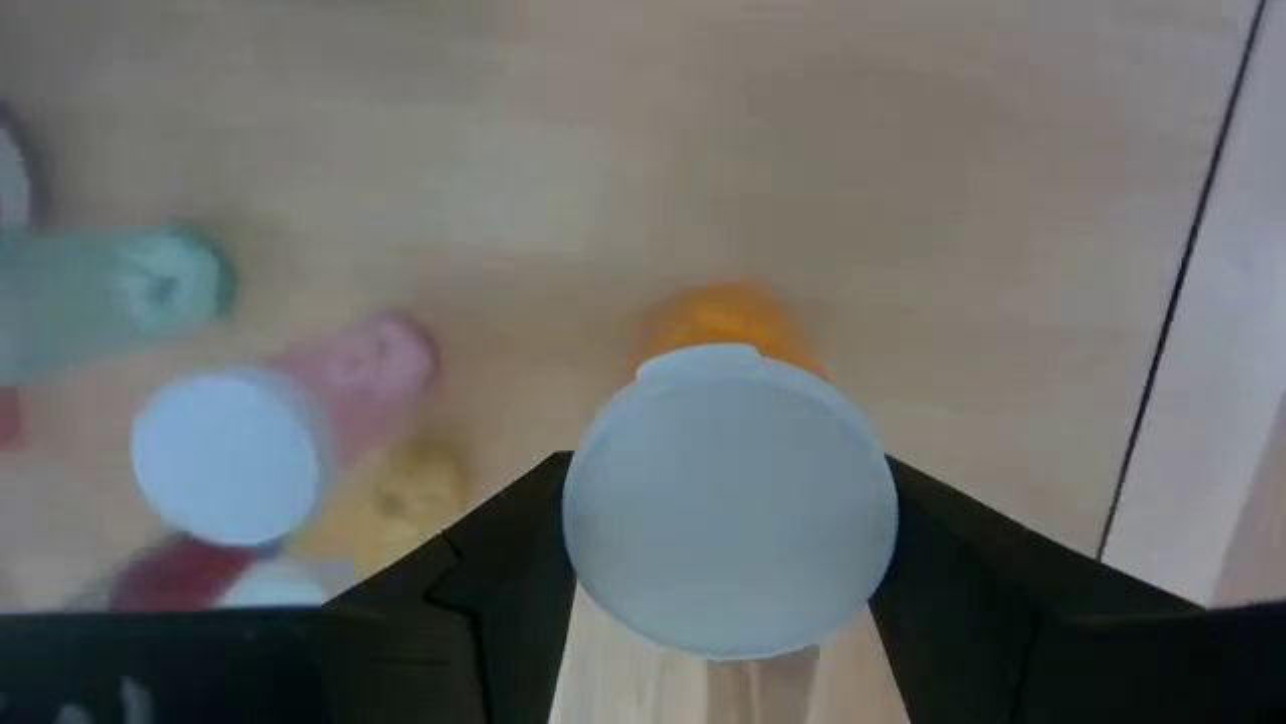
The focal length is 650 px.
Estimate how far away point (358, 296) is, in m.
0.15
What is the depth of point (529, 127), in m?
0.14
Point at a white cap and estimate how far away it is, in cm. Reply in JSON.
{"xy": [234, 439], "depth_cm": 9.1}
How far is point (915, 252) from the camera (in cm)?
14.6
